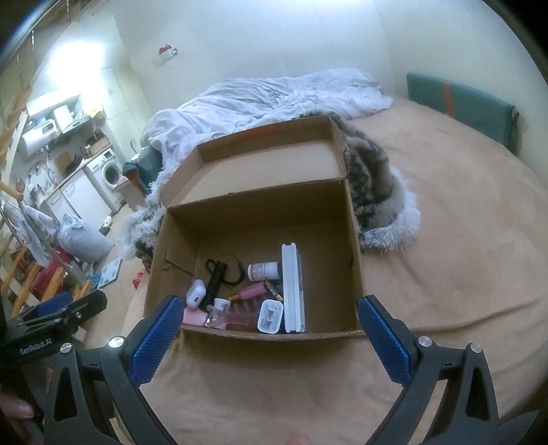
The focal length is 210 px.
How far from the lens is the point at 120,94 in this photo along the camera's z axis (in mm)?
2186

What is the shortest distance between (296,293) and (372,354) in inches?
5.13

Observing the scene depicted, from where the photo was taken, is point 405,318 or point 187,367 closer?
point 405,318

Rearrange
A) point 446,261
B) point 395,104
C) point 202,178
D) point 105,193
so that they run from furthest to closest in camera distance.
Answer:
point 105,193, point 395,104, point 202,178, point 446,261

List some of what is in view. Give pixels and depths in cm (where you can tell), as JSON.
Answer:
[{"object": "bed", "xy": [462, 223]}, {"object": "cardboard box", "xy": [355, 240], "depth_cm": 21.0}]

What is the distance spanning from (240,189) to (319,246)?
0.148 metres

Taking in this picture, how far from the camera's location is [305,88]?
1.252m

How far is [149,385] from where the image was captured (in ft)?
0.773

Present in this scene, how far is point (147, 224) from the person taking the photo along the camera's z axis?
404 millimetres

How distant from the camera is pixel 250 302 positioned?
0.298m

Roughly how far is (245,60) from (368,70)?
3.237 ft

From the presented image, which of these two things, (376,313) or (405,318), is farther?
(405,318)

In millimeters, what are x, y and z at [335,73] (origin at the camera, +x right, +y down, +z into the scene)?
(477, -1245, 1184)

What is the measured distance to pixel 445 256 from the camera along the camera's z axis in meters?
0.262

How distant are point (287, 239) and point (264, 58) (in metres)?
1.618

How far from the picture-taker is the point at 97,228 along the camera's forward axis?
198.1cm

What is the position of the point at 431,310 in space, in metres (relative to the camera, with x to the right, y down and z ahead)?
(0.222, 0.103, 0.219)

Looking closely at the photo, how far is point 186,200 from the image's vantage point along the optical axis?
311mm
